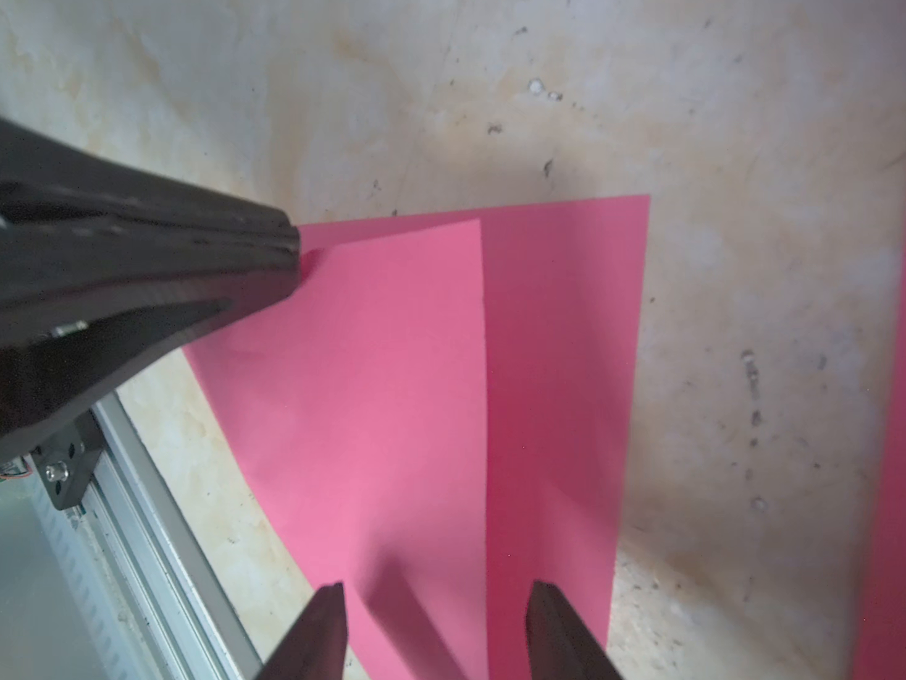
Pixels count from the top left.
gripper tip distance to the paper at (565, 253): 84 millimetres
